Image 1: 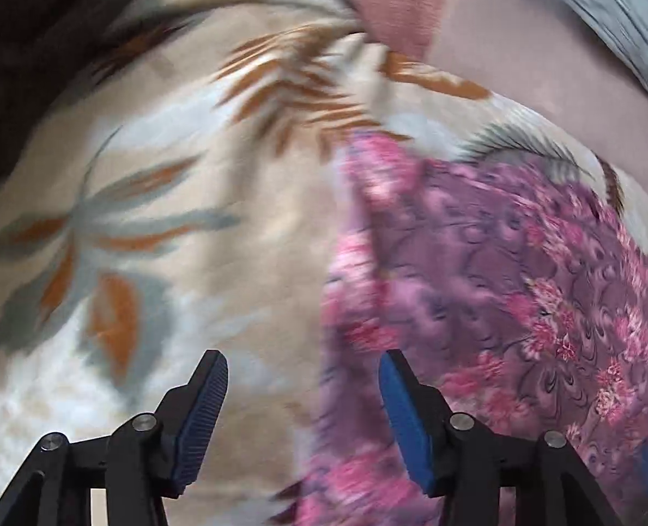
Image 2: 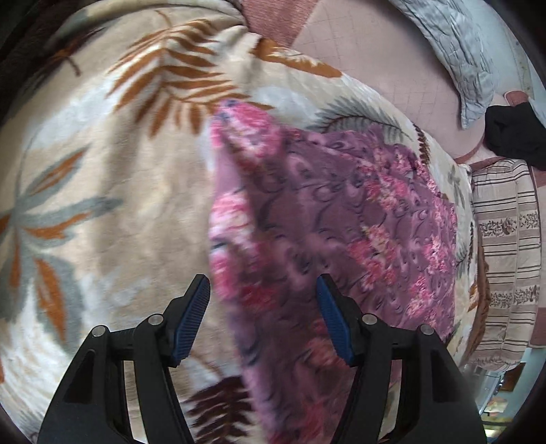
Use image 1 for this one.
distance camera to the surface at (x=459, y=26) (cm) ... 26.8
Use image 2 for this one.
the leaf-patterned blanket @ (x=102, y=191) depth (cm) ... 9.5
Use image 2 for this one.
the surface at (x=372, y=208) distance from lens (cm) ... 16.9
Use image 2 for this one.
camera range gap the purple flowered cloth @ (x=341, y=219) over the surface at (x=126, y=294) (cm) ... 5.7
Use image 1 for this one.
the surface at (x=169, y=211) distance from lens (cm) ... 16.3
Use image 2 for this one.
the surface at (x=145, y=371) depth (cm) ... 4.6
